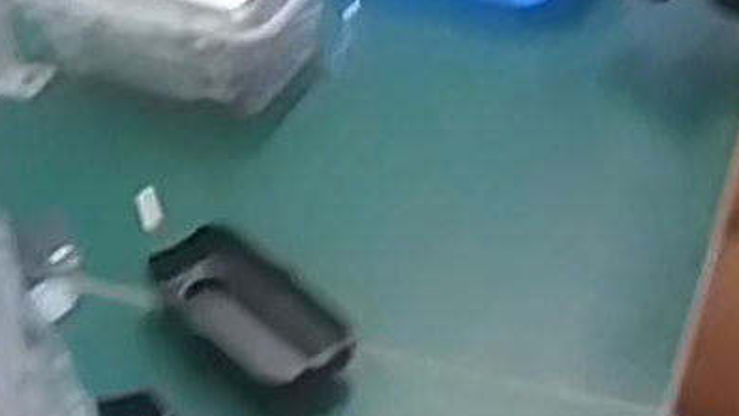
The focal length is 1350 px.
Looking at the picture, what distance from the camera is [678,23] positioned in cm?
79.9

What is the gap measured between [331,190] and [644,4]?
209 mm

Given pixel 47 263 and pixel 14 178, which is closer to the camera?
pixel 47 263

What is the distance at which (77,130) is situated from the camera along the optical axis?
0.790 metres

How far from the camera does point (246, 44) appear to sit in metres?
0.745

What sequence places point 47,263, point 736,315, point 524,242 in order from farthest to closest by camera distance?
point 736,315
point 524,242
point 47,263

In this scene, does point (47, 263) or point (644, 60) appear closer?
point (47, 263)

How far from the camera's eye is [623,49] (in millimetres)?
809

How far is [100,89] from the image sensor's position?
812 millimetres

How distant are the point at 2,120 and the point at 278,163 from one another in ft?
0.551

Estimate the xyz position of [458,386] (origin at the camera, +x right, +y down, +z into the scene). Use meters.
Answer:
(0.039, 0.079, 0.596)

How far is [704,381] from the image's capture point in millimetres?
1126

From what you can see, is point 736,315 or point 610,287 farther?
point 736,315

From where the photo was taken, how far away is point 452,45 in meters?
0.811

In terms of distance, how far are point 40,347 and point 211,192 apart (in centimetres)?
22.0

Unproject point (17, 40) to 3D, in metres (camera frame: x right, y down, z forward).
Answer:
(-0.211, -0.101, 0.803)

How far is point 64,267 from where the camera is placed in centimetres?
67.8

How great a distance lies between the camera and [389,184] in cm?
77.2

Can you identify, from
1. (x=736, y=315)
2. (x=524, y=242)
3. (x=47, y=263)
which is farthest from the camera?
(x=736, y=315)

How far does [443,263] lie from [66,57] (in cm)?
25.7

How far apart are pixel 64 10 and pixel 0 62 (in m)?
0.052

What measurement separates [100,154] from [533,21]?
0.870 ft

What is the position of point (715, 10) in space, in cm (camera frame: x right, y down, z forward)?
(19.4, -11.1, 79.3)
